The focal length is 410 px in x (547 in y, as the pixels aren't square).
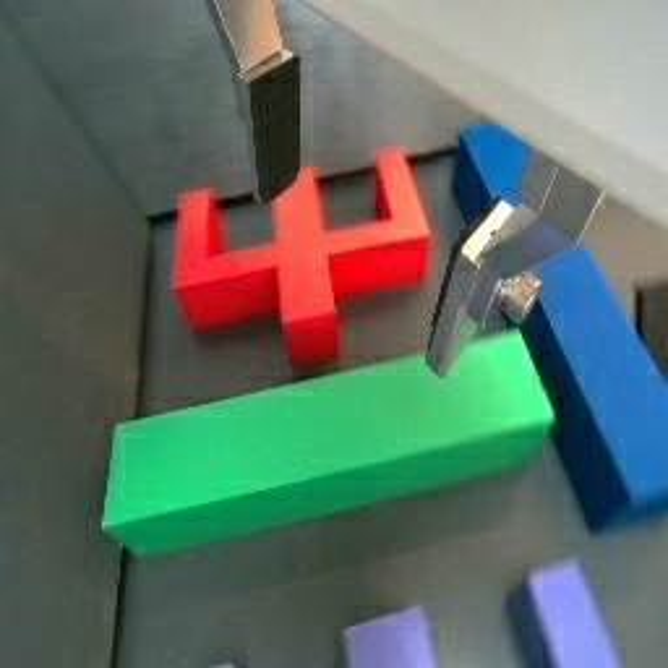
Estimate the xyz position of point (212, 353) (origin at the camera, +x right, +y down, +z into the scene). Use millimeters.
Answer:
(-70, 8, 254)

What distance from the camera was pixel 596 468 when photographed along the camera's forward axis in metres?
0.180

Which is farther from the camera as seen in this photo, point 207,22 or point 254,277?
point 207,22

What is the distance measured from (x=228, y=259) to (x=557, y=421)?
19.4cm

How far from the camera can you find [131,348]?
24.5 cm

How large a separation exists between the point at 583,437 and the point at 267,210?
229 mm

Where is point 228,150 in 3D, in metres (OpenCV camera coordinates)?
(-0.073, -0.105, 0.304)

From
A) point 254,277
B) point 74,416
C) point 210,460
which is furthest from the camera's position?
point 254,277

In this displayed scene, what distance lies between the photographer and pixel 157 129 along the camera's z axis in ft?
0.983

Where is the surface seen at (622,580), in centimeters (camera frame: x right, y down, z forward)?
(13.3, 8.2, 18.1)

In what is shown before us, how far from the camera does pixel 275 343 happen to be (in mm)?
254

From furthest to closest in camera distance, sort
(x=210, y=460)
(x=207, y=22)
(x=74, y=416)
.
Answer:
(x=207, y=22)
(x=74, y=416)
(x=210, y=460)

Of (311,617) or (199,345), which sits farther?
(199,345)

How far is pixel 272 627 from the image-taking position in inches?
7.21

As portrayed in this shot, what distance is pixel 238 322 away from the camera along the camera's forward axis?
26.3 cm

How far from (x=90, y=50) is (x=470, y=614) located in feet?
1.167

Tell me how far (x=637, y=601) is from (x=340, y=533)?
13.2cm

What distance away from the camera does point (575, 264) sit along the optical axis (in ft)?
0.710

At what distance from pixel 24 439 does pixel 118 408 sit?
0.046 m

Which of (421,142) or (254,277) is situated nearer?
(254,277)

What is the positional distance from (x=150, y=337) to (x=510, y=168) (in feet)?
0.798

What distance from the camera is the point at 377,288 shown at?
0.267m

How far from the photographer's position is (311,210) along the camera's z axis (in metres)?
0.262
